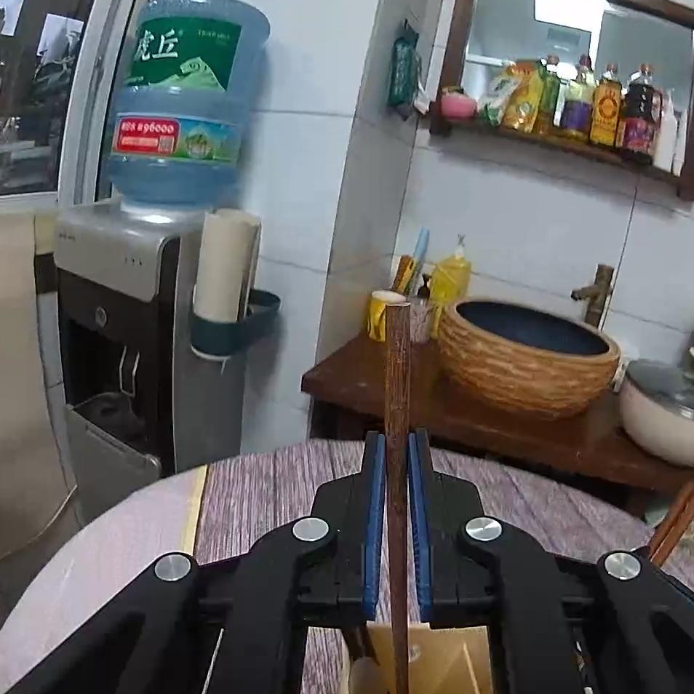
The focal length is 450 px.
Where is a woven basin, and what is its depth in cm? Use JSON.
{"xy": [523, 358], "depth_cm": 72.8}
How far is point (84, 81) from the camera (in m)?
0.630
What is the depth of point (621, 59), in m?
0.886
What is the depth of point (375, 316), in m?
1.049
